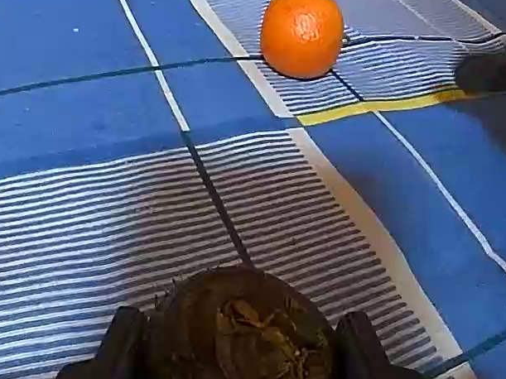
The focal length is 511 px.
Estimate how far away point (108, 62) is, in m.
0.210
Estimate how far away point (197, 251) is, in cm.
14.3
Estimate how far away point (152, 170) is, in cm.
16.6
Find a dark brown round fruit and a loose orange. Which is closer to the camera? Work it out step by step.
Dark brown round fruit: at (244, 357), depth ≈ 9.8 cm
Loose orange: at (302, 31), depth ≈ 19.4 cm
Comparison: 9.8 < 19.4
Answer: dark brown round fruit
